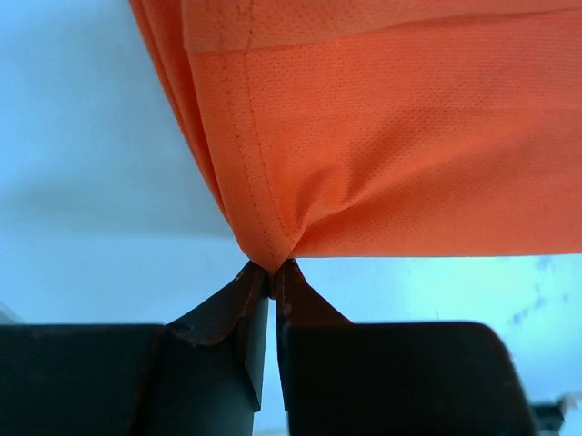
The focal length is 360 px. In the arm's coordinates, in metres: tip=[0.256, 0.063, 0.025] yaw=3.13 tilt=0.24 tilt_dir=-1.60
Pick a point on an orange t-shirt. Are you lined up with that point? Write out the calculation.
Orange t-shirt: pixel (355, 127)
Spot straight below the gripper: (273, 237)
Gap right in the image ≈ 0.030 m
Gap up in the image ≈ 0.054 m
Image right, in the arm's axes = (cos(yaw), sin(yaw)) = (cos(3.13), sin(3.13)) = (-1.000, 0.012)
Image up, in the arm's axes = (-sin(yaw), cos(yaw)) = (-0.012, -1.000)
Move = gap right · image right + gap up · image up = 0.030 · (-1.000, 0.012) + 0.054 · (-0.012, -1.000) = (-0.031, -0.054) m
Goal = tip + move = (0.256, 0.063) + (-0.031, -0.054) = (0.225, 0.009) m
Length of the move = √((-0.031)² + (-0.054)²) = 0.062 m
Lined up (within 0.02 m)? 0.062 ≥ 0.02, so no
